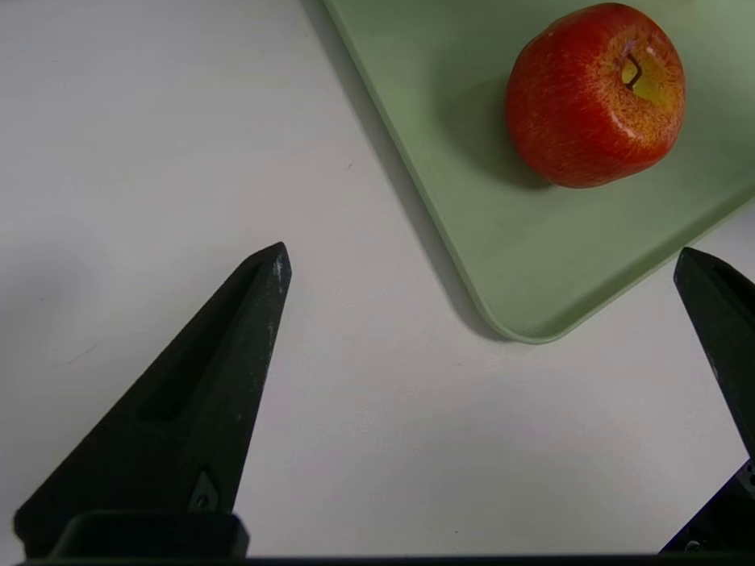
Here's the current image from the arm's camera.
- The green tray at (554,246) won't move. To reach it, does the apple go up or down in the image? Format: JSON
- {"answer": "down"}
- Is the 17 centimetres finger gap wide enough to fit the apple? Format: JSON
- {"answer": true}
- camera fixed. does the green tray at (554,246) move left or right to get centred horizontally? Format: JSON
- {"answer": "left"}
